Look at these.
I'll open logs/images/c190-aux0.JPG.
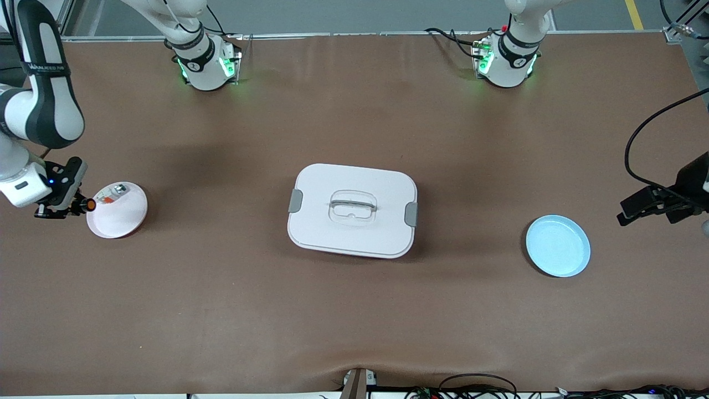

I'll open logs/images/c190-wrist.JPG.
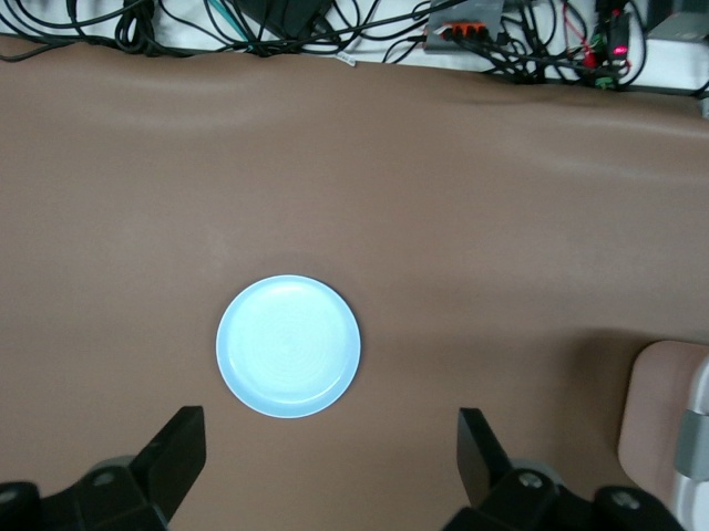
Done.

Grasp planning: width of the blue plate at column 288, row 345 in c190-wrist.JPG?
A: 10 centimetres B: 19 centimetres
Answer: B: 19 centimetres
